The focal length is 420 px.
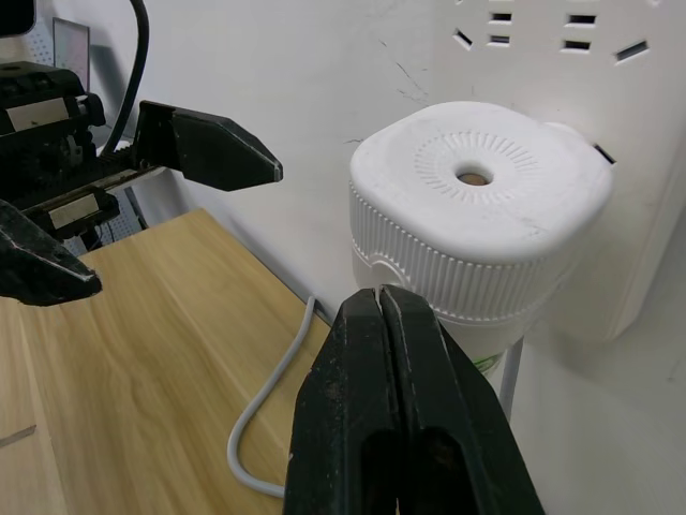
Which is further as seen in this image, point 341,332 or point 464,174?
point 464,174

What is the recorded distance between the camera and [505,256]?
84mm

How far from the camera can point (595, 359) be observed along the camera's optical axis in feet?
0.603

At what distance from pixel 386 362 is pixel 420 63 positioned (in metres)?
0.167

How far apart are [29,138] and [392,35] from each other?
0.160 m

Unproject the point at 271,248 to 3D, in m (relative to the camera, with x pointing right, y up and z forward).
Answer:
(-0.082, 0.008, 0.483)

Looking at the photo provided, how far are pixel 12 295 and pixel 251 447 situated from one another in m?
0.241

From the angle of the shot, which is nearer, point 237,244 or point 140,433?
point 140,433

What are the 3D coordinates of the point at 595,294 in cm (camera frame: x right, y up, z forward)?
(8.9, -1.4, 14.7)

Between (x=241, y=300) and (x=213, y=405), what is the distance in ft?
0.403

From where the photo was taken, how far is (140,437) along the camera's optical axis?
1.072ft

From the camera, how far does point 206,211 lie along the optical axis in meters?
0.598

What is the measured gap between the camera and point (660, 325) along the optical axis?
15.4 centimetres

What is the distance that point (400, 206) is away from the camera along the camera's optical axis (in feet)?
0.317

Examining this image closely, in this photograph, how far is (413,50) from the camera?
196 millimetres

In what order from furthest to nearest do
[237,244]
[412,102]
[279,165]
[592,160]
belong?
1. [237,244]
2. [412,102]
3. [279,165]
4. [592,160]

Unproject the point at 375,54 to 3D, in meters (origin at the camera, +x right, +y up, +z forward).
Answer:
(0.017, 0.104, 0.215)

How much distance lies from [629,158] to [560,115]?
0.024 metres

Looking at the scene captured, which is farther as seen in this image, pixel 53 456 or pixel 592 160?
pixel 53 456

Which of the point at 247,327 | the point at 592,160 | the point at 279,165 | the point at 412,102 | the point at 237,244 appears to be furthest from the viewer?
the point at 237,244

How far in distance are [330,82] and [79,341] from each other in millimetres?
356

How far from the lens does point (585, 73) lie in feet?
0.385

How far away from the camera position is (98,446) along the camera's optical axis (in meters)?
0.324
